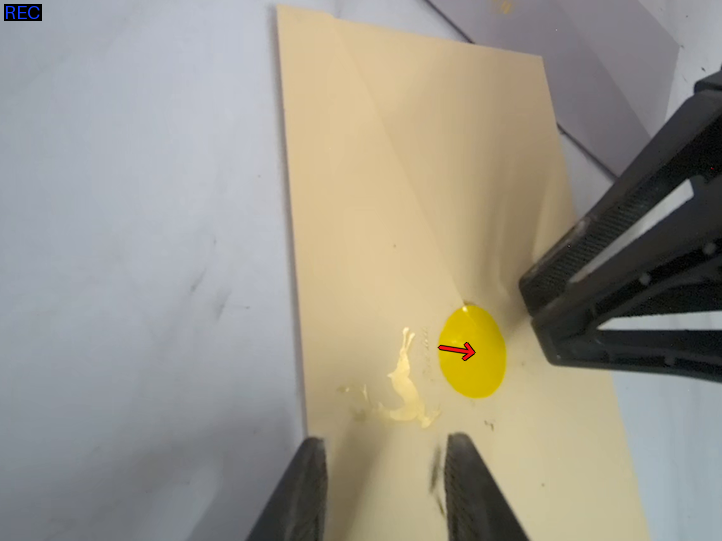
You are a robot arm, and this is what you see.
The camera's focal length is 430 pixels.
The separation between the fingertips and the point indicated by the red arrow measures 4.6 cm.
